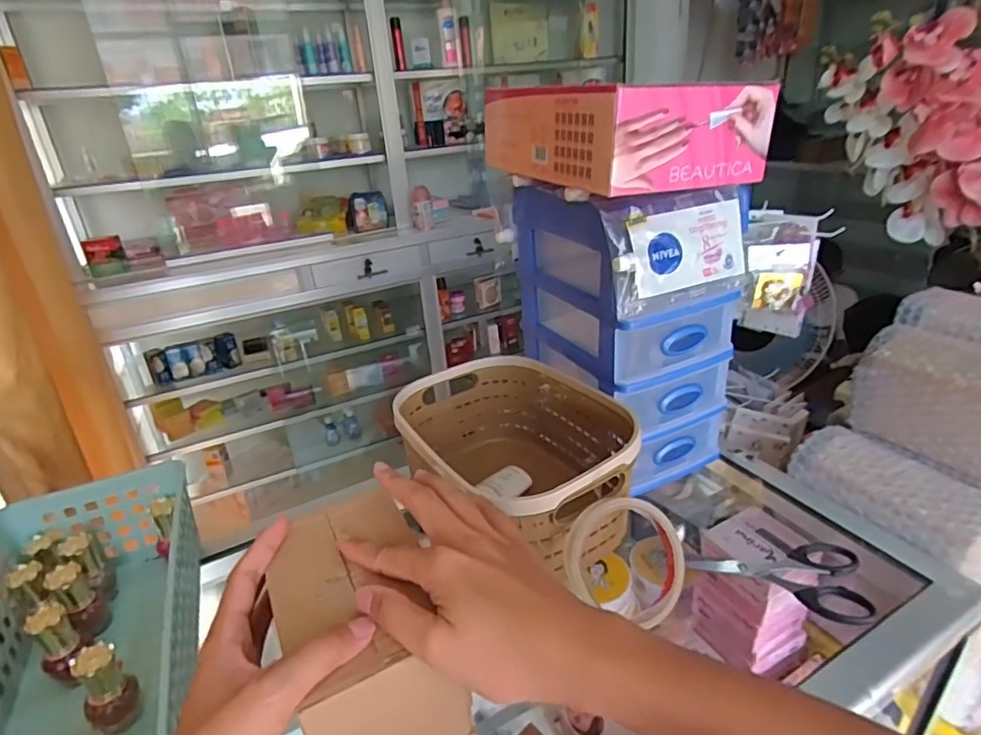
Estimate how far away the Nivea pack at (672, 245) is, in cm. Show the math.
Edges: (596, 205), (750, 205)
True size parallel to the image plane ≈ 11.9 cm
Size in pixels = 750 - 596 = 154 px
Focal length ≈ 560 px
Distance = focal length · true size / size in pixels = 560 · 11.9 / 154 = 43.3 cm
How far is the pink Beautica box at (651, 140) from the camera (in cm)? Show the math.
Edges: (485, 142), (771, 138)
True size parallel to the image plane ≈ 23.5 cm
Size in pixels = √((771 - 485)² + (142 - 138)²) = 286 px
Distance = focal length · true size / size in pixels = 560 · 23.5 / 286 = 46.0 cm
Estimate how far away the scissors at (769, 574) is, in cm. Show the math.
Edges: (686, 552), (873, 620)
True size parallel to the image plane ≈ 15.7 cm
Size in pixels = √((873 - 686)² + (620 - 552)²) = 199 px
Distance = focal length · true size / size in pixels = 560 · 15.7 / 199 = 44.2 cm
